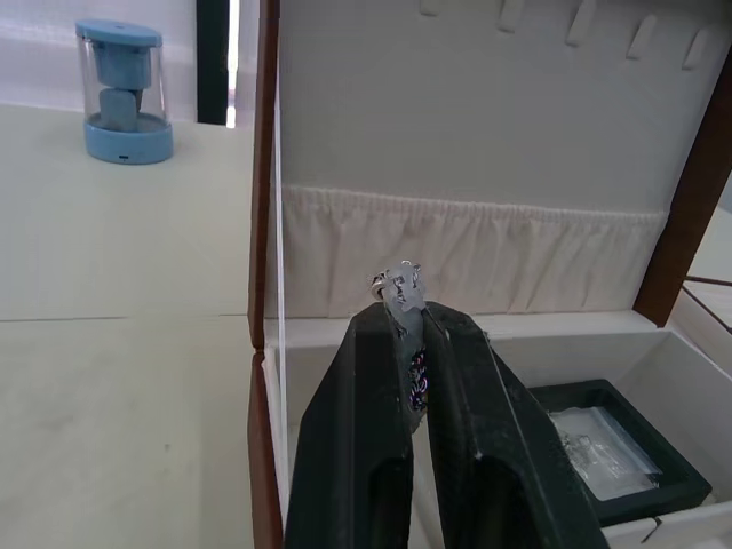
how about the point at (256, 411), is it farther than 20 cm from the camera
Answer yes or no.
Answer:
no
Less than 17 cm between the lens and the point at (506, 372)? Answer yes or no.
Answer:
yes
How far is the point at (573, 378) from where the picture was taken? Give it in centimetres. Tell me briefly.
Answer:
Maybe 24.1 cm.
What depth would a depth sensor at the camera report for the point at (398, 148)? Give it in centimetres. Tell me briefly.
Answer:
That's 19.0 cm.
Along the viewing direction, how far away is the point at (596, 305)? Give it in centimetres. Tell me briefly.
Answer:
Estimated at 25.1 cm.
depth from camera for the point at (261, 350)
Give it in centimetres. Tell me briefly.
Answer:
I'd estimate 18.5 cm.
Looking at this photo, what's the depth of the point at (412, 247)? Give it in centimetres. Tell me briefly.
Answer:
20.7 cm or so.
